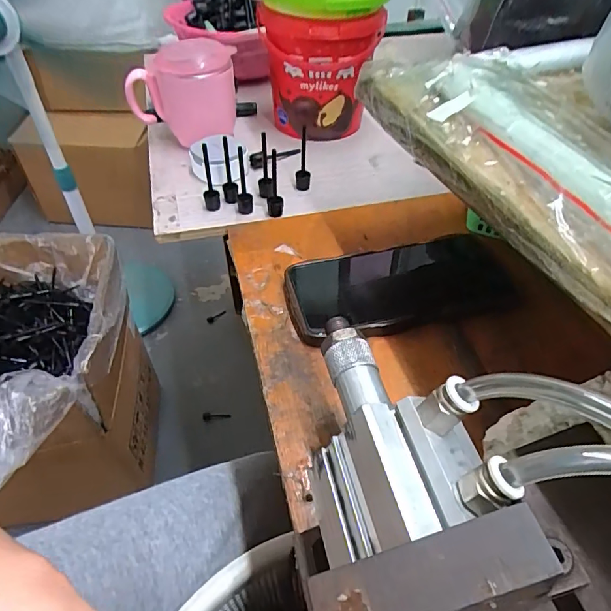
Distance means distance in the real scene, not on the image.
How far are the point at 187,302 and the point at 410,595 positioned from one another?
1.25 m

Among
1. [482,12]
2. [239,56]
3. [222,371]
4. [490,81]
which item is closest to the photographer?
[490,81]

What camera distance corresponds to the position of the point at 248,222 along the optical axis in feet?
1.38

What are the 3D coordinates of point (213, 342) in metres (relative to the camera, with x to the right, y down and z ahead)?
(-0.253, 0.101, 1.244)

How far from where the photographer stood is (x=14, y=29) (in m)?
0.73

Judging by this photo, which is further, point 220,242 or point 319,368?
point 220,242

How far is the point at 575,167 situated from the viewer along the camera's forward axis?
192 mm

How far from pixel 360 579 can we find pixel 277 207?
33.4 centimetres

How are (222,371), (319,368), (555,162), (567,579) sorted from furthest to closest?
(222,371)
(319,368)
(555,162)
(567,579)

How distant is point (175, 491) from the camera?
417mm

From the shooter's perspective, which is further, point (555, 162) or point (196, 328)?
point (196, 328)

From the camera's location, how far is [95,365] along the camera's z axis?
2.093 ft

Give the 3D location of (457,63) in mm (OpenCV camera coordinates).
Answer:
(90, -143, 268)

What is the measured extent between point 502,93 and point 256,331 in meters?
0.21

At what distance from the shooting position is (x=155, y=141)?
52.3cm

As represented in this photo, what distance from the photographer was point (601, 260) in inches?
6.63

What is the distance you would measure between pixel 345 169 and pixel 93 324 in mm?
458

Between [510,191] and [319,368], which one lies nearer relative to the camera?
[510,191]

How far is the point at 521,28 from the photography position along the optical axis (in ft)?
1.23

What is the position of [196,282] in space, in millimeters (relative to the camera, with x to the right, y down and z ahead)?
(-339, -72, 1408)

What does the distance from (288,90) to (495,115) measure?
30.6 centimetres

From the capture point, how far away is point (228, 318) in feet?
4.20

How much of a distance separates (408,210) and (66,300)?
27.57 inches
